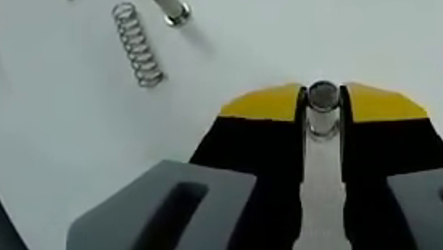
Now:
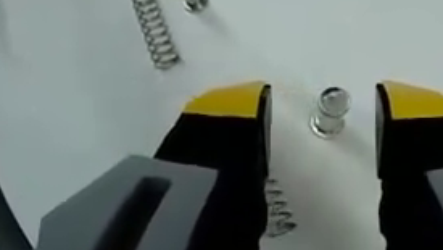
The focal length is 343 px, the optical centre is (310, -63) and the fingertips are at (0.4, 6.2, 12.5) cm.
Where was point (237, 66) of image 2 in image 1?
[222, 81]
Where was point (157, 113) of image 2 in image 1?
[145, 131]
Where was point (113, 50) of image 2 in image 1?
[99, 70]
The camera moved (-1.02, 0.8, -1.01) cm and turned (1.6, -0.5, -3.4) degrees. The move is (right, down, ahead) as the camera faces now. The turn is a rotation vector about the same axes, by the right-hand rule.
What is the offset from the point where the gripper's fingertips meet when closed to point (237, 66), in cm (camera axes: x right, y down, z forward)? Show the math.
In image 1: (222, 81)
Lens distortion: too large to triangulate
Depth by eye ≈ 17.4 cm
Right of the camera ≈ -4.0 cm
Down from the camera ≈ 7.1 cm
Offset = (right, down, depth) − fingertips = (-4.0, 7.1, 17.4) − (0.4, 6.2, 12.5) = (-4.4, 0.9, 4.9) cm
If I closed now, would that point be between the fingertips? no
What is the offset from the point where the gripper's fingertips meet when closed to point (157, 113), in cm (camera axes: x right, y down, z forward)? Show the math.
In image 1: (145, 131)
Lens distortion: too large to triangulate
Depth by eye ≈ 15.3 cm
Right of the camera ≈ -8.3 cm
Down from the camera ≈ 9.5 cm
Offset = (right, down, depth) − fingertips = (-8.3, 9.5, 15.3) − (0.4, 6.2, 12.5) = (-8.7, 3.3, 2.8) cm
If I closed now, would that point be between the fingertips? no
